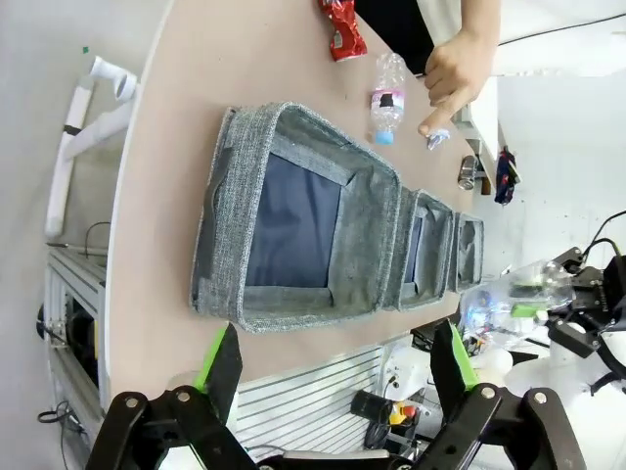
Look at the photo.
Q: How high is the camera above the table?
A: around 31.7 centimeters
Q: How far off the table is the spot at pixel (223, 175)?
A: around 4.9 centimeters
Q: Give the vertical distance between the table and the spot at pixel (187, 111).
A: around 0.0 centimeters
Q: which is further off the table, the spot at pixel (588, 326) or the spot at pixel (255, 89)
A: the spot at pixel (588, 326)
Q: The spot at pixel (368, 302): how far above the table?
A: around 6.4 centimeters
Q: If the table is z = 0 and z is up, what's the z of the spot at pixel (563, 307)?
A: around 34.1 centimeters
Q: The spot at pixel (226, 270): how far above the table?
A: around 6.8 centimeters
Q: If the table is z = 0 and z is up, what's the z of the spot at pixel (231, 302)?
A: around 7.7 centimeters
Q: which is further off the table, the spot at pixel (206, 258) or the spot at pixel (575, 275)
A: the spot at pixel (575, 275)
